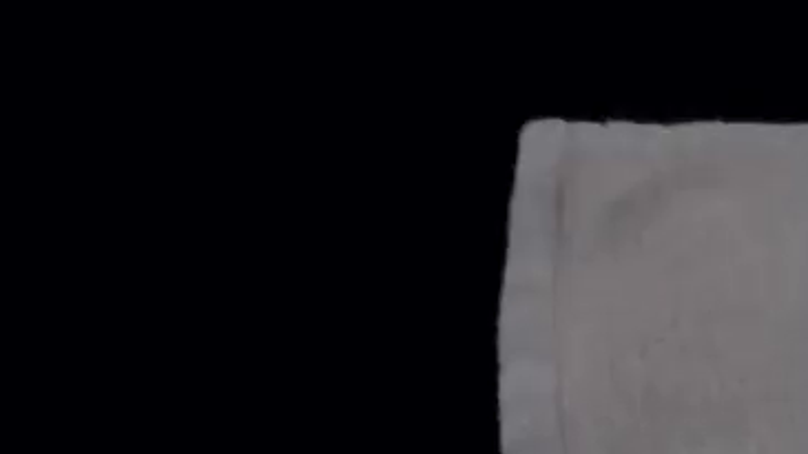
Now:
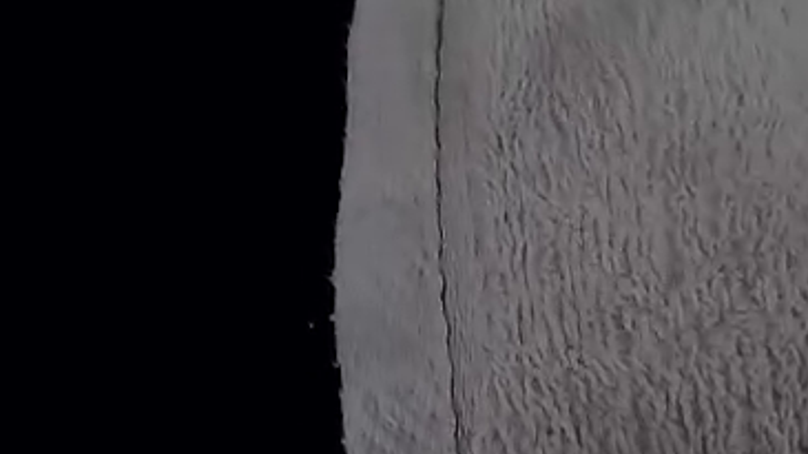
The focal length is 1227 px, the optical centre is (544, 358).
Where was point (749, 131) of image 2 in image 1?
[719, 255]
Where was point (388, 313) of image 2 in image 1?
[531, 341]
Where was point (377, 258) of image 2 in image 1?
[526, 315]
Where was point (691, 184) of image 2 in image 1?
[687, 282]
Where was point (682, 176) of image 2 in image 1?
[683, 278]
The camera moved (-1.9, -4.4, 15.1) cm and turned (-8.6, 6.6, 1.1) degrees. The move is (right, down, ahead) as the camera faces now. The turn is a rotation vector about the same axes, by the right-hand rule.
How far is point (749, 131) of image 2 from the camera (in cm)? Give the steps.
In image 1: (719, 255)
Lens distortion: small
With the camera's turn undone = (719, 255) rotated by (8.6, -6.6, -1.1) degrees = (575, 65)
Shift in x = 575 - 749 = -174 px
Pixels from centre = 575 - 544 = 31 px
Depth = (focal length × move right - pixels from centre × move ahead) / shift = (1227 × (-1.9) - 31 × 15.1) / (-174) = (-2331.3 - 468.1) / (-174) = -2799.4 / (-174) = 16.1 cm
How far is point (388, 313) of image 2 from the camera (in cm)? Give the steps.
In image 1: (531, 341)
Lens distortion: small
With the camera's turn undone = (531, 341) rotated by (8.6, -6.6, -1.1) degrees = (385, 156)
Shift in y = 156 - 313 = -157 px
Pixels from centre = 156 - 358 = -202 px
Depth = (focal length × move down - pixels from centre × move ahead) / shift = (1227 × (-4.4) - (-202) × 15.1) / (-157) = (-5398.8 - (-3050.2)) / (-157) = -2348.6 / (-157) = 15.0 cm
